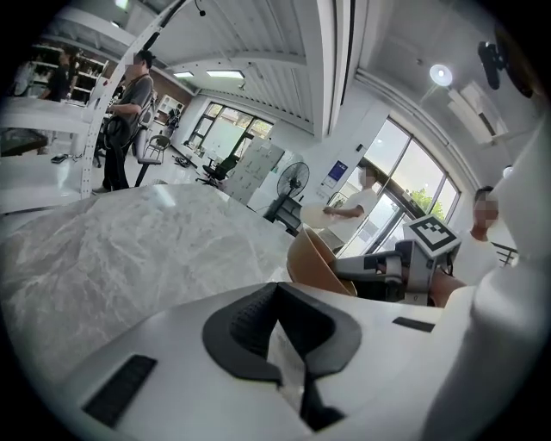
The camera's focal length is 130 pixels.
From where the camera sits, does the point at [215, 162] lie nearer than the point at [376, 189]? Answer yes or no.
no
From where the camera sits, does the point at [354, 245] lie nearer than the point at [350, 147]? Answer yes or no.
no
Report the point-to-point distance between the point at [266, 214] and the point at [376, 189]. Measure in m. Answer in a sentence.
The real-world distance between the point at [266, 214] and the point at [376, 189] is approximately 3.01m.
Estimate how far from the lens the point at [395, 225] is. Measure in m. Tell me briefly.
The point at [395, 225] sits 2.90m from the camera.
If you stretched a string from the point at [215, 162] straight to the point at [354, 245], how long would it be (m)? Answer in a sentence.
In the real scene, the point at [215, 162] and the point at [354, 245] are separated by 4.85m, point to point.
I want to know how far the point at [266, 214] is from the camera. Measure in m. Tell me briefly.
The depth of the point at [266, 214] is 3.09m.
